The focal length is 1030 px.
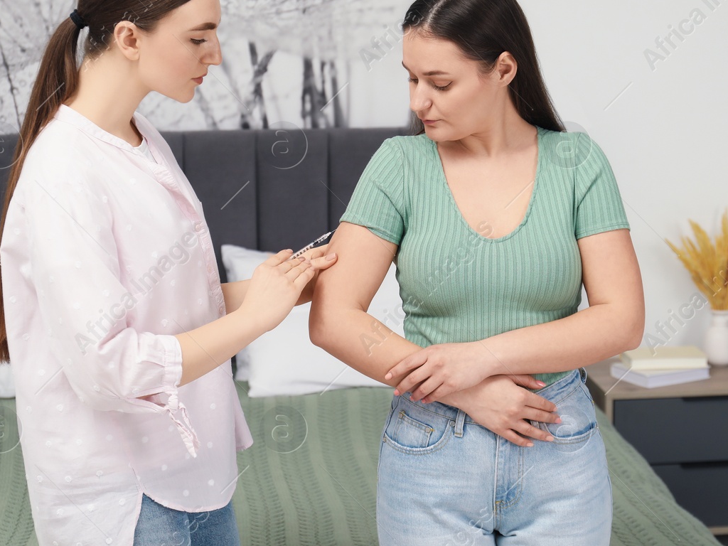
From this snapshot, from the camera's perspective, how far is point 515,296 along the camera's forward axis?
137 centimetres

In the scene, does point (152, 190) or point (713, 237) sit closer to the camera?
point (152, 190)

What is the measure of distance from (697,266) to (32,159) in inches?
101

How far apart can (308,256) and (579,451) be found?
45 centimetres

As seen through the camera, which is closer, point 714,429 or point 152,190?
point 152,190

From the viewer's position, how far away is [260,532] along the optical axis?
218 centimetres

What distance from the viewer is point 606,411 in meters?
3.09

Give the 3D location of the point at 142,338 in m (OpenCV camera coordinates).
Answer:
(-0.26, 0.08, 1.23)

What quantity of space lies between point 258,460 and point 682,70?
1962mm

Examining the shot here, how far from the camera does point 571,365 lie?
4.47 ft

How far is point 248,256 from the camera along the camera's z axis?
327 cm

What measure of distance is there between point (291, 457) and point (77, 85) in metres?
1.48

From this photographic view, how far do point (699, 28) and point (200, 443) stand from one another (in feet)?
8.77

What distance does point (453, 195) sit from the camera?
141 cm

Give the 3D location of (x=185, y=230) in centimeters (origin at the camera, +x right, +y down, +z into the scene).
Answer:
(-23, -5, 133)

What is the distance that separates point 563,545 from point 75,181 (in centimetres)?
76

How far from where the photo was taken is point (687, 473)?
3141 mm

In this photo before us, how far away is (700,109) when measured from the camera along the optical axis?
3.46 m

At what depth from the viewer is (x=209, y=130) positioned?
3419 millimetres

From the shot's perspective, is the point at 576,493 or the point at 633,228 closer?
the point at 576,493

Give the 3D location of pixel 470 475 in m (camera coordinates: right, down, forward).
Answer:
(0.14, 0.26, 1.33)
